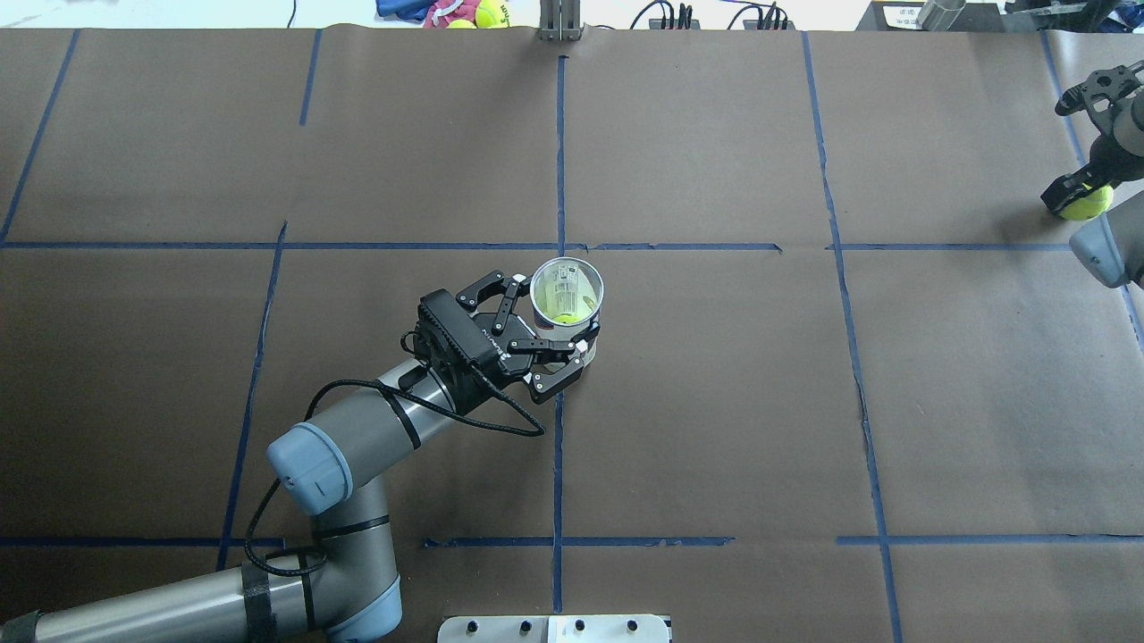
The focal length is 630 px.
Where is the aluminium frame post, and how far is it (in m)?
(559, 20), 0.992 m
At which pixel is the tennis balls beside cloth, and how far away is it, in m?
(489, 13), 1.113 m
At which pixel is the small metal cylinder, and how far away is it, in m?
(937, 14), 1.072 m
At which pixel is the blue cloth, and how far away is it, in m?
(408, 12), 1.177 m
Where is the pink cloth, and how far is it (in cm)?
(443, 12), 115.8 cm
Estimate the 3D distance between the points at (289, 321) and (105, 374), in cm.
24.0
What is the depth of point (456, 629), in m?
0.71
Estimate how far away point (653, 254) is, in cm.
89.2
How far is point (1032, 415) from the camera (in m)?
0.82
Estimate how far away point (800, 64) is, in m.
1.02
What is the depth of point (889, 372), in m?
0.83
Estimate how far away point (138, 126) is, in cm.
96.8
